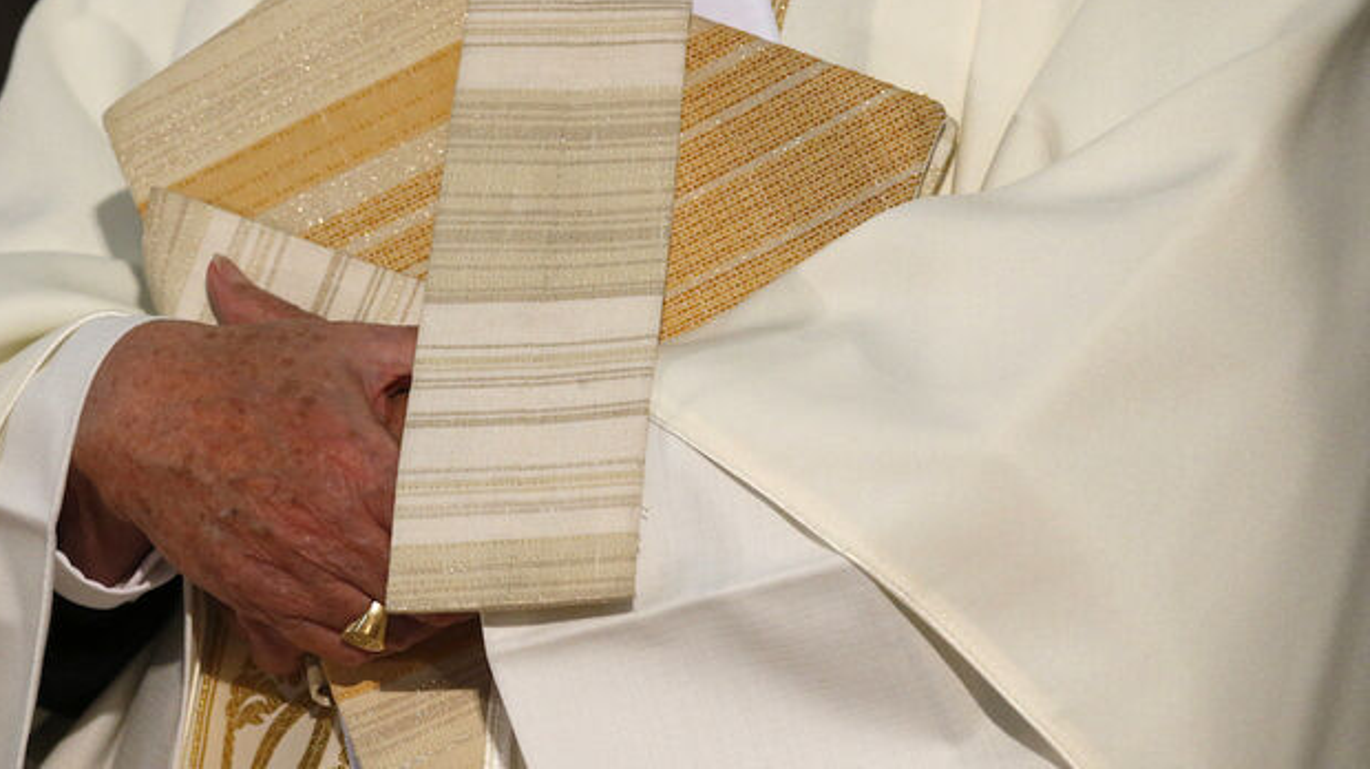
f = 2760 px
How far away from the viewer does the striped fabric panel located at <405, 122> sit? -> I'd say 989 millimeters.
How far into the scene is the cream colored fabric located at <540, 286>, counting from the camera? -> Depth: 913 millimeters.
